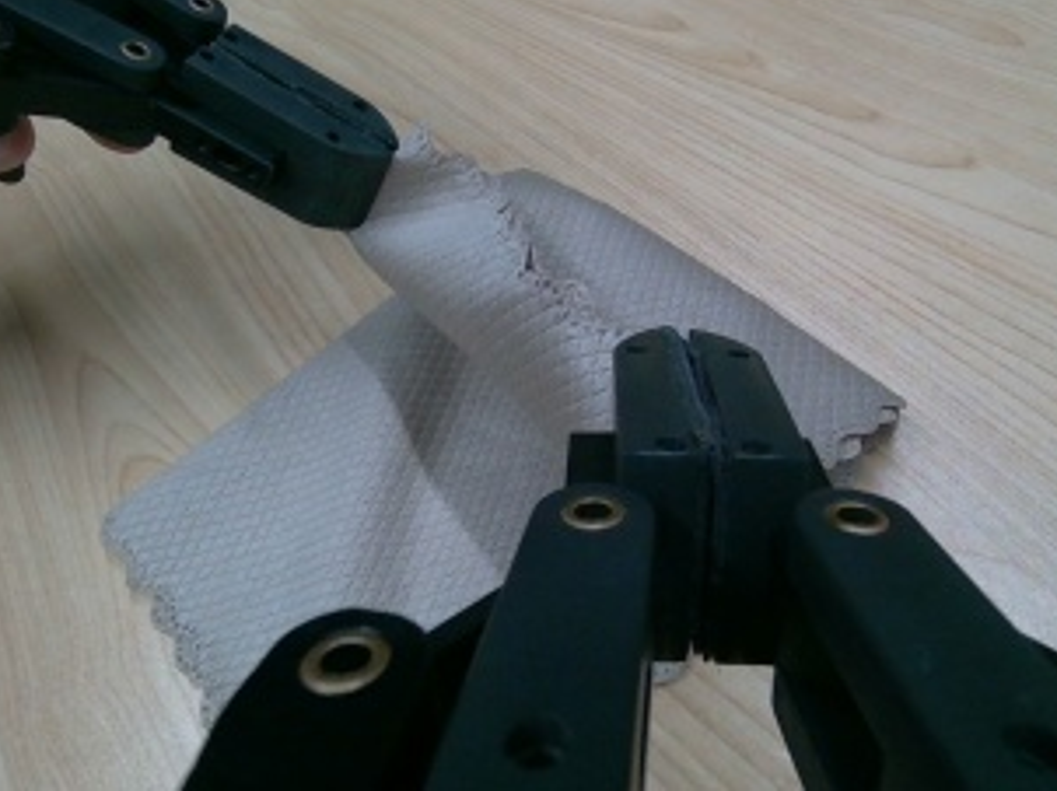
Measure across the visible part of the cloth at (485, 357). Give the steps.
Physical span ≈ 15.6 cm
Endpoints: (116, 508), (703, 269)
Apparent span = √((703 − 116)² + (508 − 269)²) = 634 px
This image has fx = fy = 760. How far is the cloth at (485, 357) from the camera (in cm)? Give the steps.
Distance from the camera = focal length × physical span ÷ apparent span = 760 × 15.6 ÷ 634 = 18.7 cm
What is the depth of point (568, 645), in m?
0.05
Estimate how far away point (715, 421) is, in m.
0.08
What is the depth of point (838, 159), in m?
0.23
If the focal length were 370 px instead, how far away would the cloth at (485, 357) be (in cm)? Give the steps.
Distance from the camera = focal length × physical span ÷ apparent span = 370 × 15.6 ÷ 634 = 9.1 cm
